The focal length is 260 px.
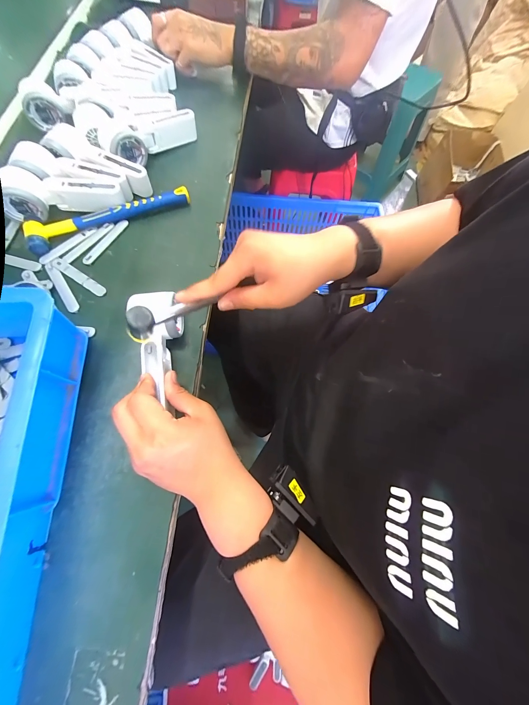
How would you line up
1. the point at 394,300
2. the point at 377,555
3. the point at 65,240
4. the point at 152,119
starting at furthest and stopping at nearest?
the point at 152,119 > the point at 65,240 > the point at 394,300 > the point at 377,555

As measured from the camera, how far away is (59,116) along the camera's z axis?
0.450m

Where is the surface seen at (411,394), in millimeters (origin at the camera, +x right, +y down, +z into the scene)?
(131, 37, 229)

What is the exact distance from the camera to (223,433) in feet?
0.934

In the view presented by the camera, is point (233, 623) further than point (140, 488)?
Yes

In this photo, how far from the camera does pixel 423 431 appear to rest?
0.665 feet

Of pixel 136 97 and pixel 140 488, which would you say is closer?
pixel 140 488

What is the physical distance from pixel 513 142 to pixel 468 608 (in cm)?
202.3

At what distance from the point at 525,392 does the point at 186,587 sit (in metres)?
0.421

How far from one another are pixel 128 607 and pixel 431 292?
425 millimetres

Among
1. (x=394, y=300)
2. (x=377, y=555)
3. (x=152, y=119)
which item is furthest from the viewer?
(x=152, y=119)

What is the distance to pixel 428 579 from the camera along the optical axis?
0.160 meters

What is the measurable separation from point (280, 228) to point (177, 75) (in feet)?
1.902

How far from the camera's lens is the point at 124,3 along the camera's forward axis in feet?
2.031

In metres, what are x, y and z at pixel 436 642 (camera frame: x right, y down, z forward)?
(0.103, 0.173, 0.154)

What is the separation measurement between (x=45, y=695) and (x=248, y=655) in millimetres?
230

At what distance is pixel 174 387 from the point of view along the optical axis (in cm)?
29.0

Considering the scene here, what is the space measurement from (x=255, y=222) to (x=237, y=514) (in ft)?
3.292

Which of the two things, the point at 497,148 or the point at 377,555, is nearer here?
the point at 377,555

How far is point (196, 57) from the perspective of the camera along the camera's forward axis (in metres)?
0.495

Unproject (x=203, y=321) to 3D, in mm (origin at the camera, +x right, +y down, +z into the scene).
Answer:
(-86, -43, 363)

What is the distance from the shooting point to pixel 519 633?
0.415 feet

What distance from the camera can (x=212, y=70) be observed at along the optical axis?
21.72 inches
